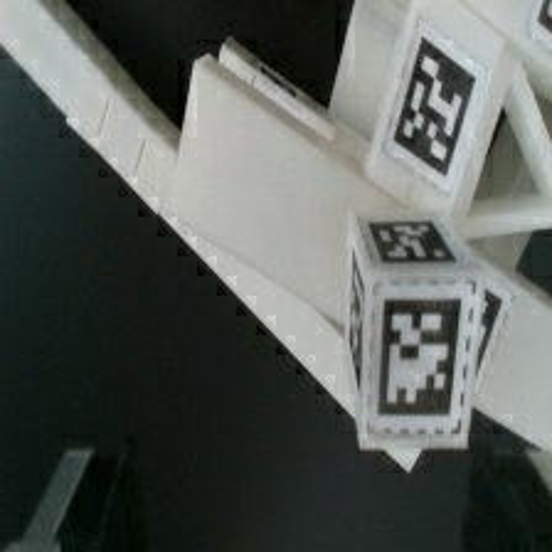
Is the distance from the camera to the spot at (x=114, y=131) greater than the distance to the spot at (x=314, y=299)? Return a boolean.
True
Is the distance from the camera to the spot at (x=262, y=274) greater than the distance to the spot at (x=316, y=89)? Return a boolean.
False
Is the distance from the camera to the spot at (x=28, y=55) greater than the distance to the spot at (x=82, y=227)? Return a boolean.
False
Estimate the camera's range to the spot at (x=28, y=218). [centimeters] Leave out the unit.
23.1
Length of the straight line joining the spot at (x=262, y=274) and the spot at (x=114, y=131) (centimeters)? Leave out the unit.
10.2
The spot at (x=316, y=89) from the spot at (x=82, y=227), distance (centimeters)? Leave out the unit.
14.6
